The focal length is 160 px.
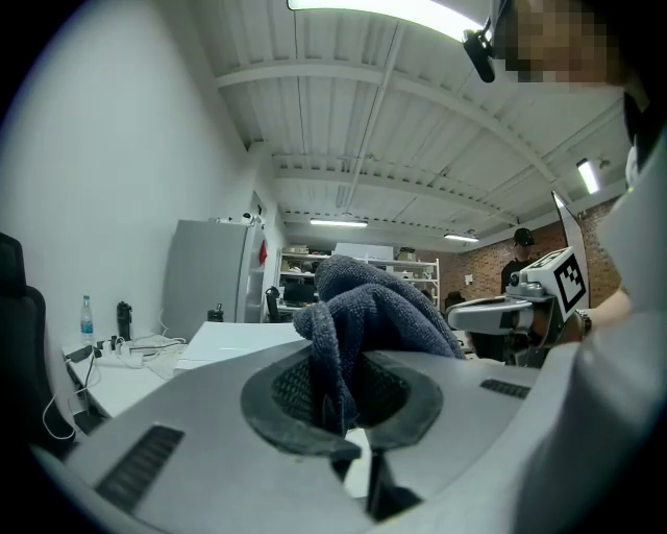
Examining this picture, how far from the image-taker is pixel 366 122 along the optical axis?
4.592 ft

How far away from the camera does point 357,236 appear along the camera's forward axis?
3966mm

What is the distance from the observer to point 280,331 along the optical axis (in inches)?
17.57

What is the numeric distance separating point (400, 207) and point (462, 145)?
5.797ft

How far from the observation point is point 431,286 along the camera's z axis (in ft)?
12.513

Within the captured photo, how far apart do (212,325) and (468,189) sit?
355.2 centimetres

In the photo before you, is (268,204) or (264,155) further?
(268,204)

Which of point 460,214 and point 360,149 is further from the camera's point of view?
point 460,214

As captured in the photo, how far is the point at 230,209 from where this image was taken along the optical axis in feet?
4.765

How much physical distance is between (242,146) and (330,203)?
2043 mm

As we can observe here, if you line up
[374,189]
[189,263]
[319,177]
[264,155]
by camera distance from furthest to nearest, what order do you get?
[374,189], [319,177], [264,155], [189,263]

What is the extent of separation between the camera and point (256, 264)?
3.320 feet

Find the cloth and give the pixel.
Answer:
(360, 314)

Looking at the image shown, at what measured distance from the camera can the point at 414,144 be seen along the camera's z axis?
1577 mm

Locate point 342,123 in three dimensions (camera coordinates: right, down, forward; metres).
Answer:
(0.098, -1.551, 1.442)

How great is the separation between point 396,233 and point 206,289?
164.16 inches

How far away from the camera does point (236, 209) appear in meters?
1.461

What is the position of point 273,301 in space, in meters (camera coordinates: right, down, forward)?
(-0.866, 0.596, 2.144)
